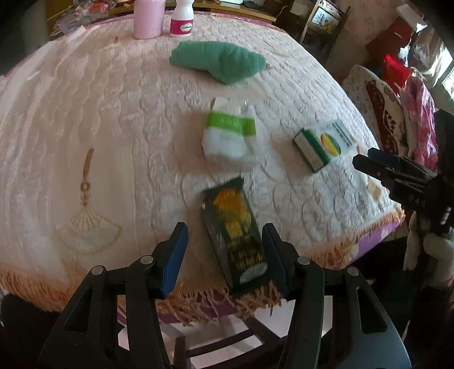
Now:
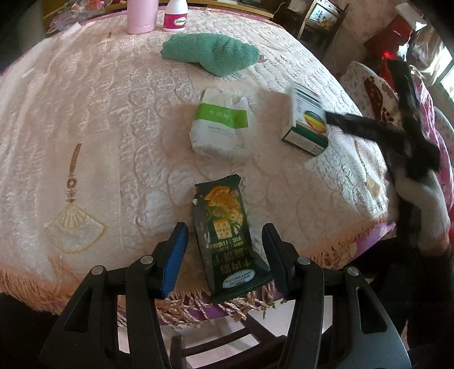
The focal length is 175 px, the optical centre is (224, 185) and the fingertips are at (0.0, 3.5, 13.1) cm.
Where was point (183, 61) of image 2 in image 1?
[192, 68]
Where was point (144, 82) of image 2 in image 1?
[154, 89]
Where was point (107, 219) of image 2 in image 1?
[122, 222]
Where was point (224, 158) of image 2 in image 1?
[234, 164]
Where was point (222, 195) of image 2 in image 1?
[229, 197]
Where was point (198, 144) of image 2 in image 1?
[210, 151]
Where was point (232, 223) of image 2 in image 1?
[242, 223]
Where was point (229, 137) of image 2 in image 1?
[238, 145]
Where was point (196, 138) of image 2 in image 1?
[208, 145]
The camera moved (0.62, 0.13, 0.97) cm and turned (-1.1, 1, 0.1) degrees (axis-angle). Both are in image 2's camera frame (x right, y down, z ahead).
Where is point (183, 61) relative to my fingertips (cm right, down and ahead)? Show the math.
In image 1: (192, 68)
Lens distortion: too large to triangulate
Estimated depth ~ 19.6 cm
Right of the camera ~ -5.8 cm
Down from the camera ~ -17.4 cm
Offset = (right, down, depth) - fingertips = (-5.8, -17.4, 19.6) - (0.0, 3.5, 13.1) = (-5.8, -20.9, 6.5) cm
Between the fingers? no
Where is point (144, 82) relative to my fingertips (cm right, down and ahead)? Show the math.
In image 1: (154, 89)
Lens distortion: too large to triangulate
Estimated depth ~ 17.3 cm
Right of the camera ~ -10.0 cm
Down from the camera ~ -12.7 cm
Offset = (right, down, depth) - fingertips = (-10.0, -12.7, 17.3) - (0.0, 3.5, 13.1) = (-10.0, -16.2, 4.2) cm
Between the fingers? no
